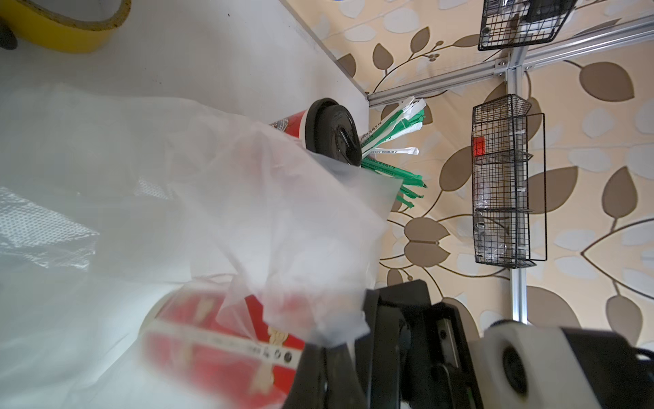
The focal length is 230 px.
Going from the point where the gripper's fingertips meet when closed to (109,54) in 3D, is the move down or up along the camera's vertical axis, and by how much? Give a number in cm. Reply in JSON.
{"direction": "up", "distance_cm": 18.4}

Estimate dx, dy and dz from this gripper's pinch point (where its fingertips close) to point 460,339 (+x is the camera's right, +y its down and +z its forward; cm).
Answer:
(10.6, 5.0, 8.5)

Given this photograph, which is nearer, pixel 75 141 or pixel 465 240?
pixel 75 141

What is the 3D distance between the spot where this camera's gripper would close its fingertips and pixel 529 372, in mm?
95

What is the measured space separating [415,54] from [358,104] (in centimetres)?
19.1

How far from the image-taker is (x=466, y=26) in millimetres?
518

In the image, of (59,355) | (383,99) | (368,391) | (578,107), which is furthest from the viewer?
(383,99)

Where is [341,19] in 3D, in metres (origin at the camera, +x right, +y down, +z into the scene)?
(0.033, -0.381, 0.503)

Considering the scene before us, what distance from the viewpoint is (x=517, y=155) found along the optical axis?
564 millimetres

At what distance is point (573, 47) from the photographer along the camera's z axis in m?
0.553

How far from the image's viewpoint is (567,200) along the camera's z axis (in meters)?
0.561

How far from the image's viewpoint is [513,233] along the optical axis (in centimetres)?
55.9

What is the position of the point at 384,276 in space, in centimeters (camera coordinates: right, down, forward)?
(20.4, 24.1, 80.0)

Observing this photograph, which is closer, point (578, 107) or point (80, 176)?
point (80, 176)

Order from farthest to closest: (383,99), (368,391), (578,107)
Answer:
(383,99), (578,107), (368,391)

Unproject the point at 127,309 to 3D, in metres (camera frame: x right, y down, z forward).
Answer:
(-0.199, 0.100, 0.227)

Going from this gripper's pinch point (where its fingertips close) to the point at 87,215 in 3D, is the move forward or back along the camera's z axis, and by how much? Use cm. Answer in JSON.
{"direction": "forward", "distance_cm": 10.9}

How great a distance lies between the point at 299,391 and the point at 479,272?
761mm

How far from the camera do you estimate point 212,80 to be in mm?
306

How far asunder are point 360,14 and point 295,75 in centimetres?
20.1

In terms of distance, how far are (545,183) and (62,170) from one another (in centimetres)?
86.1

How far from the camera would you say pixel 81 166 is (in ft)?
0.660

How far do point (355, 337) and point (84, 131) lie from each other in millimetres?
279

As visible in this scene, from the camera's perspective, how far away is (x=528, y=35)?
0.304m

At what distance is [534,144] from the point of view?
591 mm

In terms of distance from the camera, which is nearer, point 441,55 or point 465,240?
point 441,55

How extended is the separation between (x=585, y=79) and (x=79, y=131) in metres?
0.947
